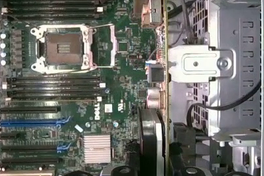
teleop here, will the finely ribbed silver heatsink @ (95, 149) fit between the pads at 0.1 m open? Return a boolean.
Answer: True
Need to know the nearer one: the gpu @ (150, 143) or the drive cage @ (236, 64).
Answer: The gpu.
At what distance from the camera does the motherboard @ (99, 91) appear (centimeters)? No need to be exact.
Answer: Around 41 cm.
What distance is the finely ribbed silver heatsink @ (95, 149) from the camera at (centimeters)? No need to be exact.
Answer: Roughly 41 cm from the viewpoint.
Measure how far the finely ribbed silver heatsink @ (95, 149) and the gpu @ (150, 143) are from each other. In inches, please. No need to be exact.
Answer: I'd say 12 in.
